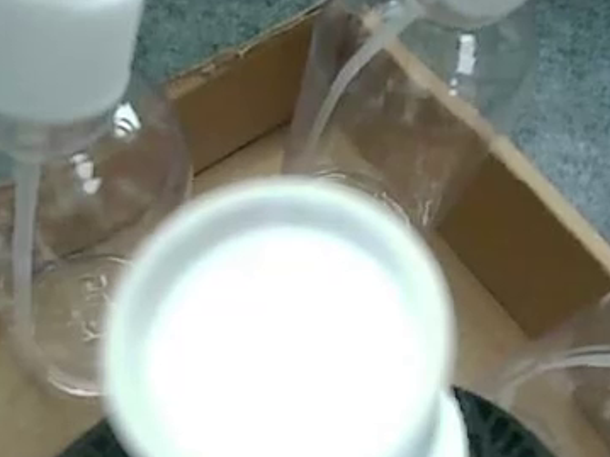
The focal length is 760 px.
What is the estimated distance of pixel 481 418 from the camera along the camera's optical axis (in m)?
0.110

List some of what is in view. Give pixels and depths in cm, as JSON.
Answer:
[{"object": "capped bottle", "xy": [289, 366], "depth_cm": 7.2}]

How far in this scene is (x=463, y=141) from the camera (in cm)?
13.7

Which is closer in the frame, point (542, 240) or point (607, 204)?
point (542, 240)

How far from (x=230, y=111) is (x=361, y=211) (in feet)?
0.434

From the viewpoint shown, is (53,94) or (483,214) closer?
(53,94)

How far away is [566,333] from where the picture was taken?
136 mm

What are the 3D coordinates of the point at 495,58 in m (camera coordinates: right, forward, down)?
(0.031, 0.127, -0.028)

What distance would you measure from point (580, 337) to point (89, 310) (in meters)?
0.083

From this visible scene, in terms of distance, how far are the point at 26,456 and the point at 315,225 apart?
5.15 inches

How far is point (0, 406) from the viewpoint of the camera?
0.180 m

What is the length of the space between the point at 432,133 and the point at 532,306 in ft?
0.286

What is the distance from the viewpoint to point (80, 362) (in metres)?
0.153

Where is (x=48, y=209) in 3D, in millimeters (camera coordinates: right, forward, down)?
(-36, 107, -3)

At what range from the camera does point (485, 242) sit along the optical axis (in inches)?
8.12

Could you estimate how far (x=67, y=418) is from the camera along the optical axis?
0.181m

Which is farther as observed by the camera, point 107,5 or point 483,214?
point 483,214

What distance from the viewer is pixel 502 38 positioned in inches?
4.95
